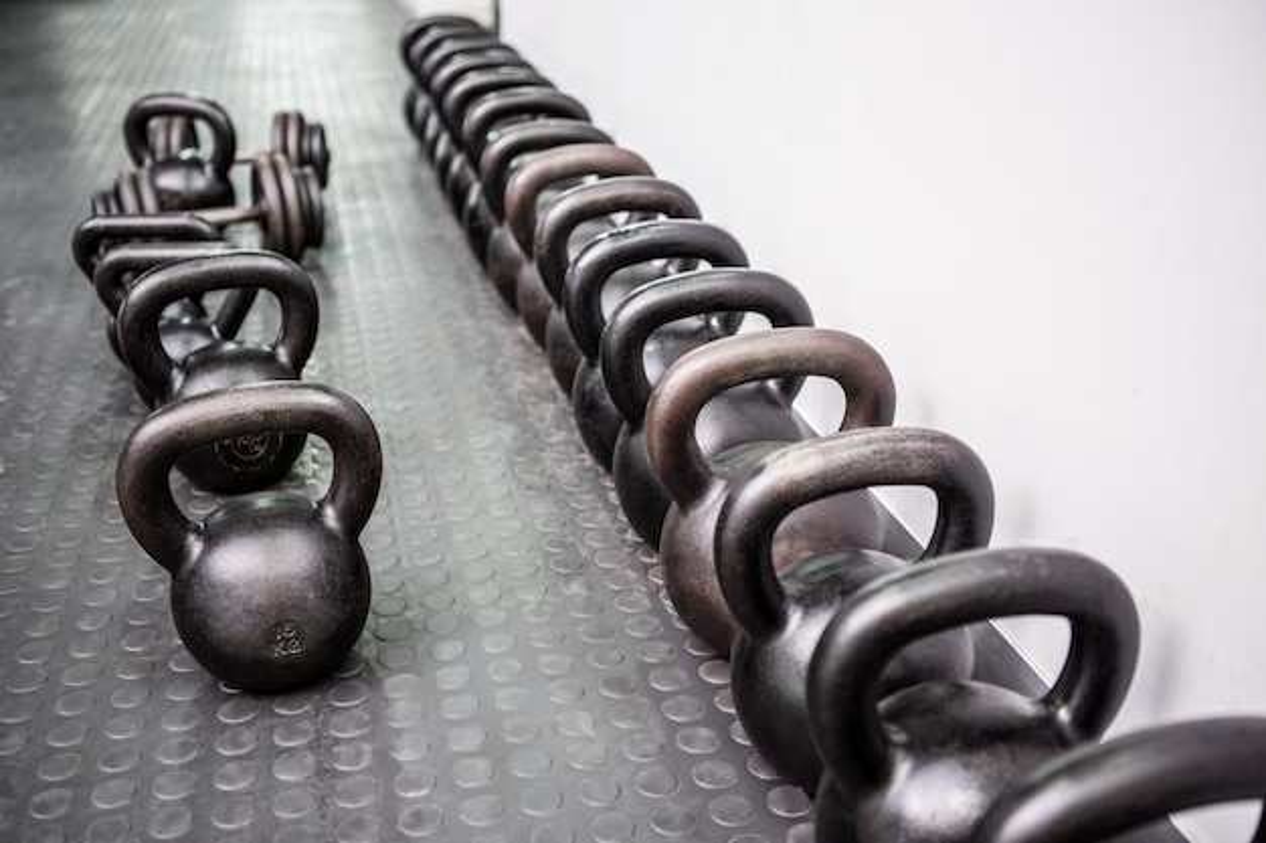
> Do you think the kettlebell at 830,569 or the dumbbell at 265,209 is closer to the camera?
The kettlebell
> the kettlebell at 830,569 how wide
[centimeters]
20.0 cm
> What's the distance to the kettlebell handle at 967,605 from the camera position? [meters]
1.159 m
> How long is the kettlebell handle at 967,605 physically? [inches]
8.0 in
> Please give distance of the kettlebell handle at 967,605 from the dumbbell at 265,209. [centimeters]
155.5 cm
